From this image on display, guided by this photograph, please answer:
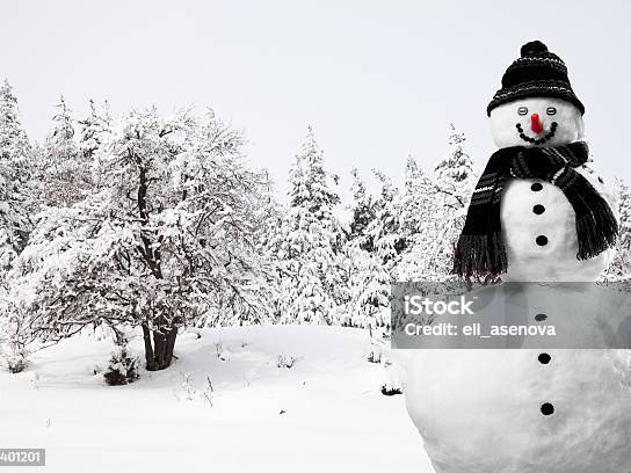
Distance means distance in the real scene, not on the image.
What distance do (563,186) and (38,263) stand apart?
35.6 feet

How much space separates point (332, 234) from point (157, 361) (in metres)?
12.7

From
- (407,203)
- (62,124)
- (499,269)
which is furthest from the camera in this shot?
(62,124)

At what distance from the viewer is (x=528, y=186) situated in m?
3.07

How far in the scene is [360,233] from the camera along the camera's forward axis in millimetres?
26287

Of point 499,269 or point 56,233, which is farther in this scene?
point 56,233

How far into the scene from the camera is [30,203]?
24.5m

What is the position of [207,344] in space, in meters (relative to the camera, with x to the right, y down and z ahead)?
(-2.82, 2.83, 14.20)

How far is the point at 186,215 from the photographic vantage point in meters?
11.0

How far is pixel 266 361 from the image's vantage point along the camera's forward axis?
12.7 metres

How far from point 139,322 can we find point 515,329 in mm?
9494

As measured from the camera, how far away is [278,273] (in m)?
23.6

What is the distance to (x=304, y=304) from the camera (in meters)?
22.7

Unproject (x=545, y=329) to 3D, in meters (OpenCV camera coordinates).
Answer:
(1.22, 0.49, 2.84)

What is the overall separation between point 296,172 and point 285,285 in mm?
5226

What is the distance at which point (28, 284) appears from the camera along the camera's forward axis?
427 inches

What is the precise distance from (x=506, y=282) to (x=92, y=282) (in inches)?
381

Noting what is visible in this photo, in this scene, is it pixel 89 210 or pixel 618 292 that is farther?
pixel 89 210

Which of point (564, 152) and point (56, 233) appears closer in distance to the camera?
point (564, 152)

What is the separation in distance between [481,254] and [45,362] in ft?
41.2

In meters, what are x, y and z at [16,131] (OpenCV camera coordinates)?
(-14.47, -5.09, 26.62)

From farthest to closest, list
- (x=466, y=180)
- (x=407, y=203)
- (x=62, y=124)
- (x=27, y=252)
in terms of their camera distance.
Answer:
(x=62, y=124) > (x=407, y=203) > (x=466, y=180) > (x=27, y=252)

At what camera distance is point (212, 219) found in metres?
12.2
